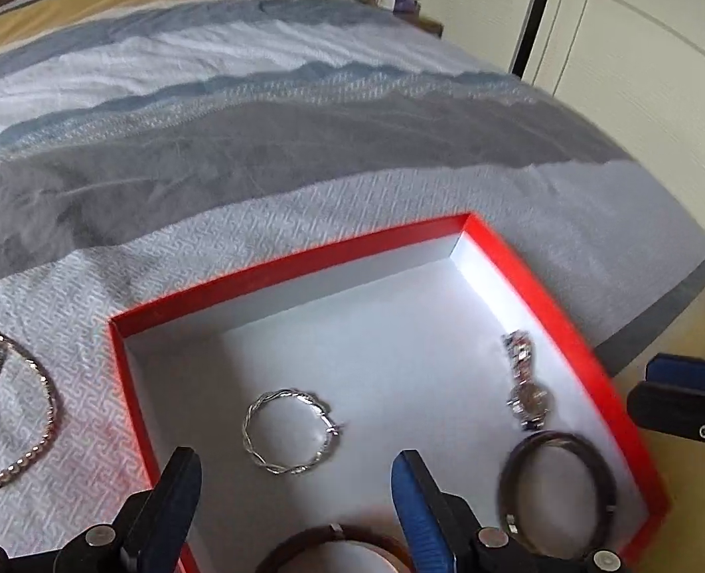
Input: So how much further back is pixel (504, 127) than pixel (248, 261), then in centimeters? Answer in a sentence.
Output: It's 21.5 cm farther away.
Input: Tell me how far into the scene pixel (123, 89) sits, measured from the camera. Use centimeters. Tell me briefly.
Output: Roughly 38.5 cm.
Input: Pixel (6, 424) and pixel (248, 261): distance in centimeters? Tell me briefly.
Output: roughly 15.8 cm
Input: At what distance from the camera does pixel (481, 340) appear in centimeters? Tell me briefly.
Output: About 22.3 cm.
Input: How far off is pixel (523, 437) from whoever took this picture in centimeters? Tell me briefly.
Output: Roughly 18.9 cm from the viewpoint.
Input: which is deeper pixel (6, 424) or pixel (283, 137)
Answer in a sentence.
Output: I'd go with pixel (283, 137).
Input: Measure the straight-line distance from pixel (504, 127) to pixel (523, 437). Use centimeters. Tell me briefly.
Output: About 38.0 cm apart.
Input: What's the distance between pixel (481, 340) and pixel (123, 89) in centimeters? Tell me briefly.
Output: About 45.6 cm apart.
